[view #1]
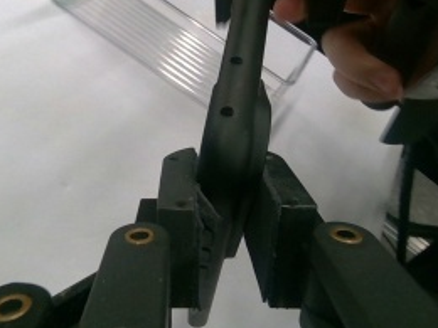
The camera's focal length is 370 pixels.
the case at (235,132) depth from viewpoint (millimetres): 79
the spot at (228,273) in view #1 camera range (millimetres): 274
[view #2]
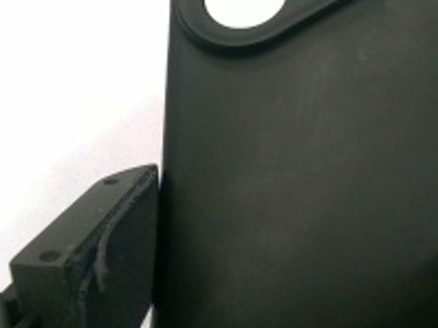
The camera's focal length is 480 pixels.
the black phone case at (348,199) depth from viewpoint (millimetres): 84
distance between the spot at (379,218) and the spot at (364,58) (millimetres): 32
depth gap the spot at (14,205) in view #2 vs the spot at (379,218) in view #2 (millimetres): 107
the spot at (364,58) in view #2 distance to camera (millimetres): 91
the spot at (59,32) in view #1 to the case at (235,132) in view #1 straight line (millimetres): 329
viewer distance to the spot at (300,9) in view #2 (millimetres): 96
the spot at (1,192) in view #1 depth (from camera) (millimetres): 234
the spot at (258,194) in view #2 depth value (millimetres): 88
